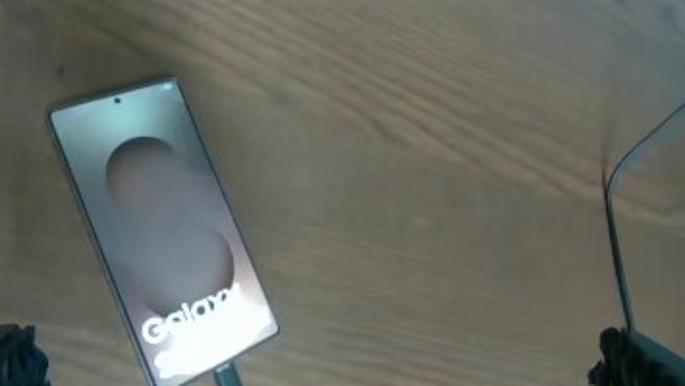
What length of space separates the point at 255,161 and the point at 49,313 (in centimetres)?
14.4

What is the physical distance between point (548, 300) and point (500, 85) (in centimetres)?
17.9

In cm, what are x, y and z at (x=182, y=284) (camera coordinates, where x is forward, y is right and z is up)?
(34.3, -8.7, -4.9)

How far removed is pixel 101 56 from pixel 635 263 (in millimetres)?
471

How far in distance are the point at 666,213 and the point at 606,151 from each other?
92 millimetres

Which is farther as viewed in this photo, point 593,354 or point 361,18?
point 593,354

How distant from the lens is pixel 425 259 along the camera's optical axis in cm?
44.2

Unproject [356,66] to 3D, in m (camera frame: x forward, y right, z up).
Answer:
(0.452, 0.010, 0.092)

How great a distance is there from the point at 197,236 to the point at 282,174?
0.073 metres

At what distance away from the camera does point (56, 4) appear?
0.349m

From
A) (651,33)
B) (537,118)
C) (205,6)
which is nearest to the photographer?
(205,6)

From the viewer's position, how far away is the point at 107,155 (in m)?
0.337

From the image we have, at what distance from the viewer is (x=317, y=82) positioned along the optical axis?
431mm

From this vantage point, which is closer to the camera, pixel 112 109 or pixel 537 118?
pixel 112 109

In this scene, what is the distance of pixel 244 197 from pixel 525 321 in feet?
0.777

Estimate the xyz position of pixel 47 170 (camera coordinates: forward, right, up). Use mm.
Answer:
(327, -155, 12)

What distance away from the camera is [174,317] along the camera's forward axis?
1.104 ft

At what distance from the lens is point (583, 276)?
52.3cm

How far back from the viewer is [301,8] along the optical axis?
0.439 m

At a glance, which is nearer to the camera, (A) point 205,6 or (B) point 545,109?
(A) point 205,6

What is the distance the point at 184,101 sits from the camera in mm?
365

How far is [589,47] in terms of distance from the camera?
611mm

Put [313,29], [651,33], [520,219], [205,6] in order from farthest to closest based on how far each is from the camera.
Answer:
[651,33]
[520,219]
[313,29]
[205,6]
